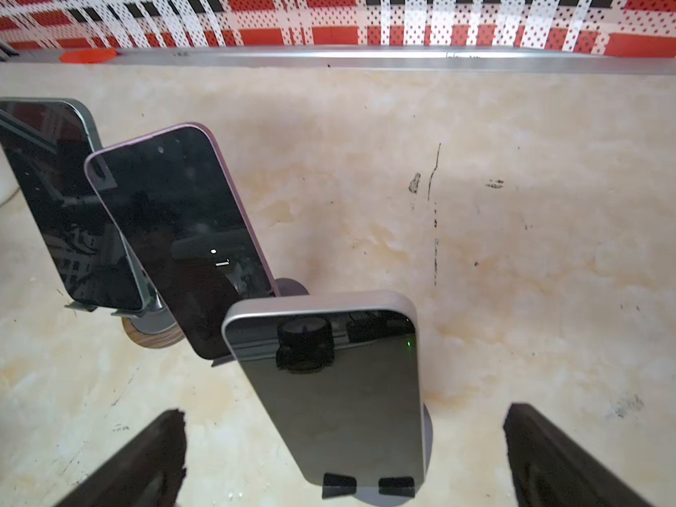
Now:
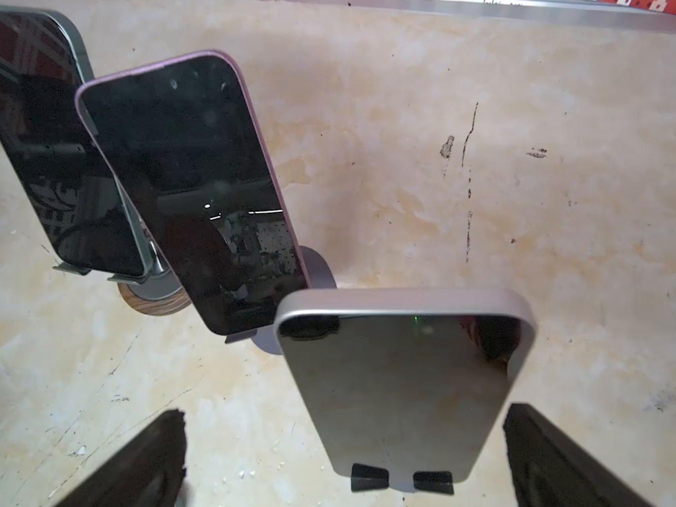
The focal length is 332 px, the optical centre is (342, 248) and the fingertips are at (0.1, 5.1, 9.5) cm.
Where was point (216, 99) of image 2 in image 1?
[194, 159]
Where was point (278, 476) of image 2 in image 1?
[264, 497]
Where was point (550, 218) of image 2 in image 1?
[509, 241]
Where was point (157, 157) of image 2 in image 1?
[149, 207]
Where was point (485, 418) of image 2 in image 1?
[432, 424]
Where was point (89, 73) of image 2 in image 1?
[98, 143]
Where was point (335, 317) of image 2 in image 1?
[273, 320]
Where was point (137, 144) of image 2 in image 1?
[134, 197]
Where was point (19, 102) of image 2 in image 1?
[47, 162]
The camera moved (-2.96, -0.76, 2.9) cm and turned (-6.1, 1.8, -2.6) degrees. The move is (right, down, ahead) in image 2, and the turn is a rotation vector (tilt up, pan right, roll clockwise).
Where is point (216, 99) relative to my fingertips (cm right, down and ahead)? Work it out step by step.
In image 1: (194, 159)
Lens distortion: small
With the camera's turn undone = (194, 159) rotated by (6.1, -1.8, 2.6) degrees = (181, 111)
Shift in x = 181 - 216 = -35 px
Pixels from centre = 181 - 342 = -161 px
Depth = (focal length × move right - pixels from centre × move ahead) / shift = (332 × (-2.96) - (-161) × 2.9) / (-35) = (-982.72 - (-466.9)) / (-35) = -515.82 / (-35) = 14.7 cm
Right of the camera ≈ -5.6 cm
Down from the camera ≈ -6.2 cm
Offset = (right, down, depth) - fingertips = (-5.6, -6.2, 14.7) - (0.1, 5.1, 9.5) = (-5.7, -11.3, 5.2) cm
If I closed now, would that point be between the fingertips? no
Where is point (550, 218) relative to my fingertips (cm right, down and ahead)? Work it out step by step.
In image 1: (509, 241)
Lens distortion: small
With the camera's turn undone = (509, 241) rotated by (6.1, -1.8, 2.6) degrees = (498, 213)
Shift in x = 498 - 550 = -52 px
Pixels from centre = 498 - 342 = 156 px
Depth = (focal length × move right - pixels from centre × move ahead) / shift = (332 × (-2.96) - 156 × 2.9) / (-52) = (-982.72 - 452.4) / (-52) = -1435.12 / (-52) = 27.6 cm
Right of the camera = (x - centre x) × depth / focal length = (550 - 342) × 27.6 / 332 = 17.3 cm
Down from the camera = (y - centre y) × depth / focal length = (218 - 248) × 27.6 / 332 = -2.5 cm
Offset = (right, down, depth) - fingertips = (17.3, -2.5, 27.6) - (0.1, 5.1, 9.5) = (17.2, -7.6, 18.1) cm
If I closed now, would that point be between the fingertips? no
